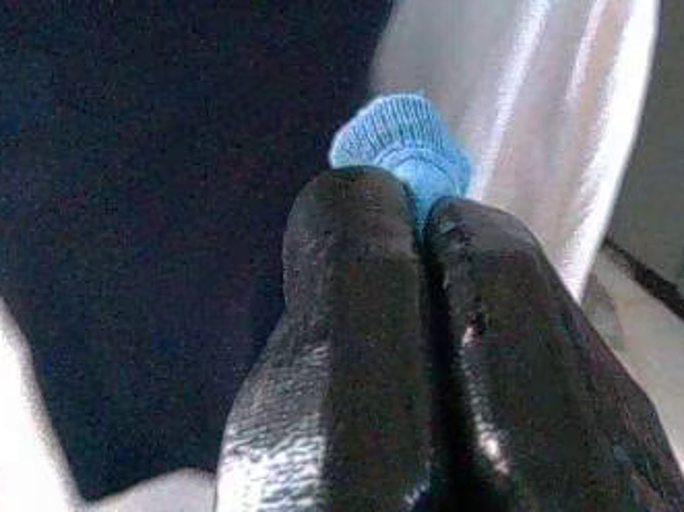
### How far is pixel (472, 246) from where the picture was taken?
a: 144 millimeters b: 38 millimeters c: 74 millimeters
c

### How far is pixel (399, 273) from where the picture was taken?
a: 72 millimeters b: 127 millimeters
a

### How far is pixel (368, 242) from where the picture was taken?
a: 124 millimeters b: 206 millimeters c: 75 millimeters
c

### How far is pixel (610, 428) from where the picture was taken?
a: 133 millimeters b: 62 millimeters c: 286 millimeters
b

